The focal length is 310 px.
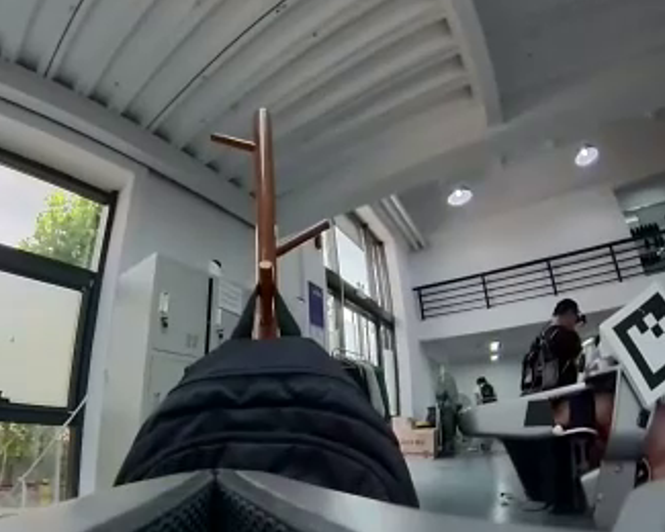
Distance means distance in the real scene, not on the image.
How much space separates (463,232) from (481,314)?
79.96 inches

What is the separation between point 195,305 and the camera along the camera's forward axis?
4.448 feet

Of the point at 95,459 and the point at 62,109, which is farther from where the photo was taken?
the point at 62,109

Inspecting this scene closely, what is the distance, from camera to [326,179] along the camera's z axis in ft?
8.846

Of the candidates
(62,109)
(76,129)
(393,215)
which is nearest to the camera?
(62,109)

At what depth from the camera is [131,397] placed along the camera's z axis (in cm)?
99.0

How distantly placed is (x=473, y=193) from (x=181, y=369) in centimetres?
839.1

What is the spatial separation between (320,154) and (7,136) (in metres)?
2.206

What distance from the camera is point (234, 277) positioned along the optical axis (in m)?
2.406

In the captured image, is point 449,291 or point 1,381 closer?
point 1,381

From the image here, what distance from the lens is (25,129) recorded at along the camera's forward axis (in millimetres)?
1149

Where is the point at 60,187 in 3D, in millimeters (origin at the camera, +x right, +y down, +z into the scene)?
(-1709, -618, 1513)

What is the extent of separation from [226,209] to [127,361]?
5.356 ft

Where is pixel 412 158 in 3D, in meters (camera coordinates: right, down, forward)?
(0.591, -0.770, 2.332)

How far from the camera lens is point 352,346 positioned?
16.547 feet

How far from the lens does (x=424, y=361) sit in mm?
7647

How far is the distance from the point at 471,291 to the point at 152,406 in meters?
7.856

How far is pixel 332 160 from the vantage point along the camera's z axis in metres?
2.616

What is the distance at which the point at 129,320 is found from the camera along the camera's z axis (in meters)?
1.180

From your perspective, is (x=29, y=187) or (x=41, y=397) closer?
(x=41, y=397)

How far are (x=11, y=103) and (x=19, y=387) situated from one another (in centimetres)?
164.9

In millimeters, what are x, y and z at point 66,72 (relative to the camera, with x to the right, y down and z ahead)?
(-1409, -1250, 1265)

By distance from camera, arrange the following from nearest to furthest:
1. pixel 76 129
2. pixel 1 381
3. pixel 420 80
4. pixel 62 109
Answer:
pixel 1 381, pixel 62 109, pixel 76 129, pixel 420 80
